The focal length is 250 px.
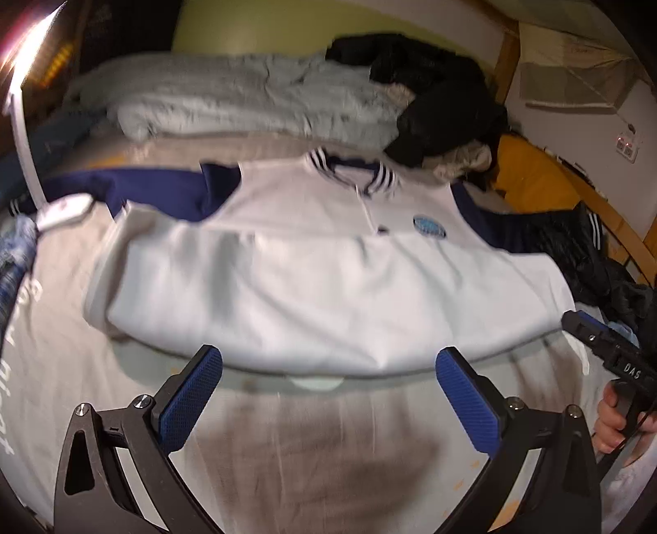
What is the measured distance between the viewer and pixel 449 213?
1.496ft

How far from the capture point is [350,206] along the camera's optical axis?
38.0cm

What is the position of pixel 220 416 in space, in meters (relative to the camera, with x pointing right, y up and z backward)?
(-0.074, -0.099, -0.144)

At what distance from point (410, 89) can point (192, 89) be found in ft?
2.24

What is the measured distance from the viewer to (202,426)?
0.14m

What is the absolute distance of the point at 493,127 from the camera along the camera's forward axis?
2.166 feet

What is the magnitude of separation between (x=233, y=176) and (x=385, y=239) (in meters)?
0.27

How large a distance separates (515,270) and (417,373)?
25.0 centimetres

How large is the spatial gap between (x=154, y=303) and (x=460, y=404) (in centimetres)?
18.7

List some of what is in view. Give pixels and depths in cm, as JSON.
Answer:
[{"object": "bed", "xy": [308, 431], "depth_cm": 15.3}]

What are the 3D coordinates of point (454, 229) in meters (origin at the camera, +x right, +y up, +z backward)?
(0.227, 0.080, -0.405)

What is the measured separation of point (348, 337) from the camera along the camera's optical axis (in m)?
0.20

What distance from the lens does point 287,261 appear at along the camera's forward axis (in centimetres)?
24.2

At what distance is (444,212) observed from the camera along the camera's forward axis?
449 mm

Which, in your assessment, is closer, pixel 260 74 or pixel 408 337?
pixel 408 337

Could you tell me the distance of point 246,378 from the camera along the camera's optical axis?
17.1 cm

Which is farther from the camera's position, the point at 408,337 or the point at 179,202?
the point at 179,202

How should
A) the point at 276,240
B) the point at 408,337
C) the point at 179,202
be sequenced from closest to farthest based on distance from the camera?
the point at 408,337 → the point at 276,240 → the point at 179,202
